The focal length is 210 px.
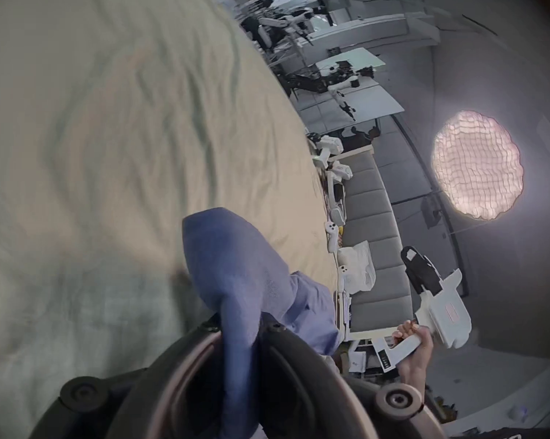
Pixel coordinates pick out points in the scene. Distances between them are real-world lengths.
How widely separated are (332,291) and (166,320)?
70.0cm

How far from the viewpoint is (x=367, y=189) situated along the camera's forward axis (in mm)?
1226

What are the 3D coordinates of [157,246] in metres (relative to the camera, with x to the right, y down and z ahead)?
(-0.086, 0.020, 0.135)

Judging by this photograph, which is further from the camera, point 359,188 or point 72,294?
point 359,188

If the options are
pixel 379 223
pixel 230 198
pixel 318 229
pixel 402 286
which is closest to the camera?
pixel 230 198

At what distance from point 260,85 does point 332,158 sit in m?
1.035

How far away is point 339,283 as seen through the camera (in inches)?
33.89

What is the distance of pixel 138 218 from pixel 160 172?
47mm

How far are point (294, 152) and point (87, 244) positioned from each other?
64.7cm

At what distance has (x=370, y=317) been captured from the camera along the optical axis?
3.051 feet

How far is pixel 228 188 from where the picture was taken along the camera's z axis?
0.243 meters

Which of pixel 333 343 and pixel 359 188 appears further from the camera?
pixel 359 188

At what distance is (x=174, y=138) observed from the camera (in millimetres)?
173

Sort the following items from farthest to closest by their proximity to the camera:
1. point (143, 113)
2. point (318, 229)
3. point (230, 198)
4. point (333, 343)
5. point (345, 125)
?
point (345, 125), point (318, 229), point (333, 343), point (230, 198), point (143, 113)

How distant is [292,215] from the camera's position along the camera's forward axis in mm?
459

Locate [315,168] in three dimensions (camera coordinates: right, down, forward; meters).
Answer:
(0.210, -0.262, 1.035)

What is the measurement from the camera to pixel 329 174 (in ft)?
3.475

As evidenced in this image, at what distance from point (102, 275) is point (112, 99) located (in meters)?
0.136

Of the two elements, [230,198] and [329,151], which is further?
[329,151]

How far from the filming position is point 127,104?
0.126 meters

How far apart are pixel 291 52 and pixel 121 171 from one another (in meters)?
4.513

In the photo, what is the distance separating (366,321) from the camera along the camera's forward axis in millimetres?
930

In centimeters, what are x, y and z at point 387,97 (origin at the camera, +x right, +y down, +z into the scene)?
(181.9, -189.6, 259.8)
